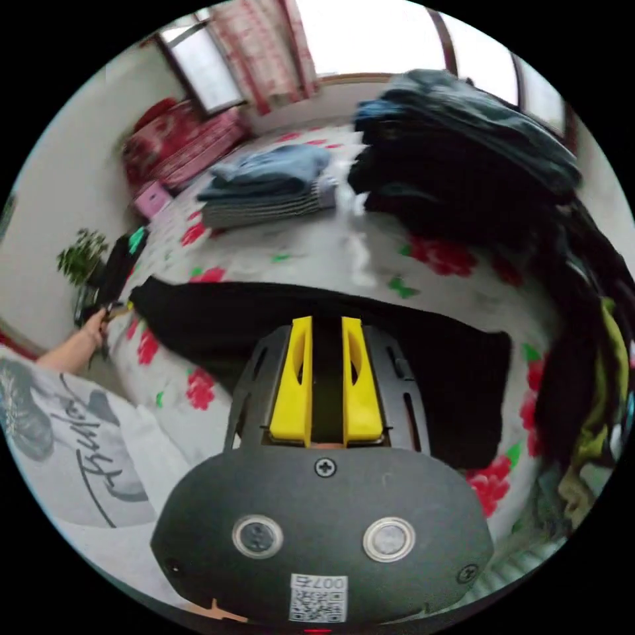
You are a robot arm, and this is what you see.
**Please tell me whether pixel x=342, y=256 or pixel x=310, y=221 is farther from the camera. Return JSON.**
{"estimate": "pixel x=310, y=221"}

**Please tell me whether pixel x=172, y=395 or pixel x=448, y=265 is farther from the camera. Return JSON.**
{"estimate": "pixel x=172, y=395"}

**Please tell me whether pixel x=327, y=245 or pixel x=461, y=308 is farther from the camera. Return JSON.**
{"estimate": "pixel x=327, y=245"}

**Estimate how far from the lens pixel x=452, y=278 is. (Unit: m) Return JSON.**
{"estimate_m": 0.287}

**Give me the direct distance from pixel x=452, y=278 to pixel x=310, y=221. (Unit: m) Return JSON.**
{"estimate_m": 0.350}

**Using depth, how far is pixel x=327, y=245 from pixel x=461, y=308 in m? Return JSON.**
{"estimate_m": 0.292}

